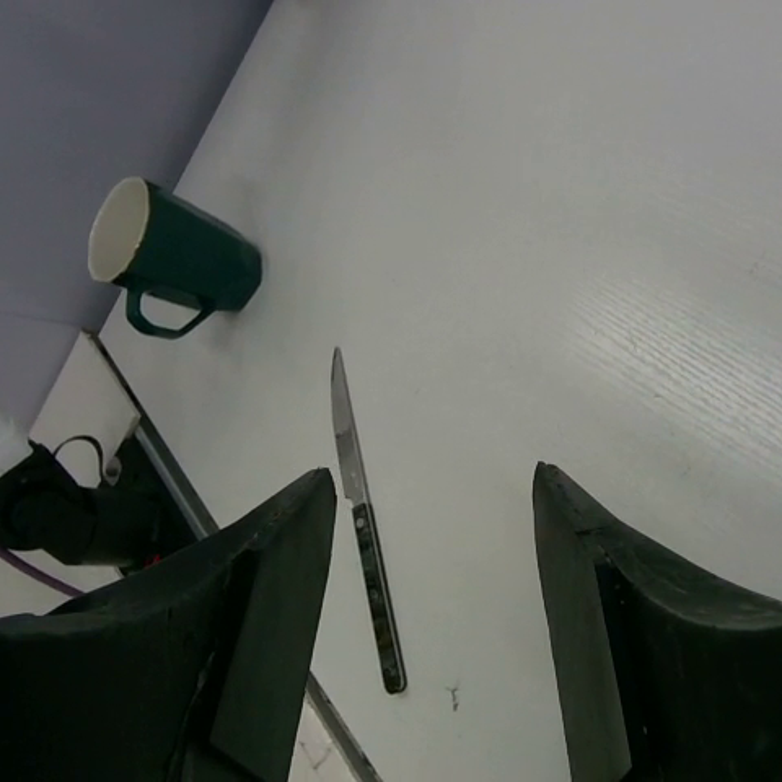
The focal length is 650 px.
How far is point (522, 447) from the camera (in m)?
0.359
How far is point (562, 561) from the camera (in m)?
0.103
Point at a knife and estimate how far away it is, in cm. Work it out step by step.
Pixel: (362, 536)
Opposite edges: (332, 370), (397, 692)
Apparent size = √((397 − 332)² + (692 − 370)²) = 328 px
Physical size ≈ 21.7 cm
Depth = focal length × physical size ÷ apparent size = 650 × 21.7 ÷ 328 = 43.0 cm
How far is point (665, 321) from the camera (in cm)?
32.4
